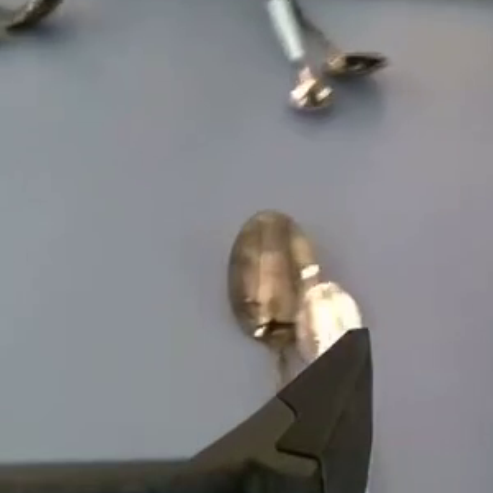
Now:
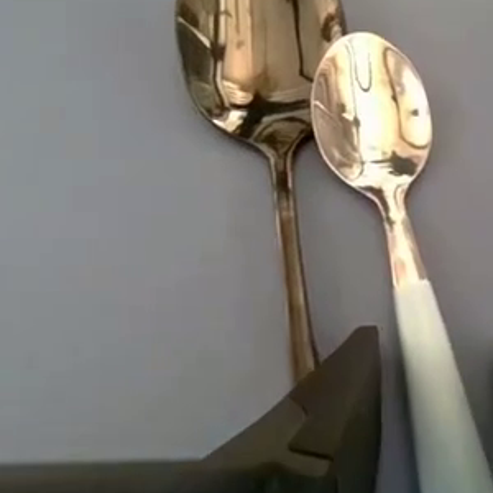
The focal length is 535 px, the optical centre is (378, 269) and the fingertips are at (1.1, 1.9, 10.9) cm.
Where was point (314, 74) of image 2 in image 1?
[300, 304]
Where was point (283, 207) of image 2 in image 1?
[277, 386]
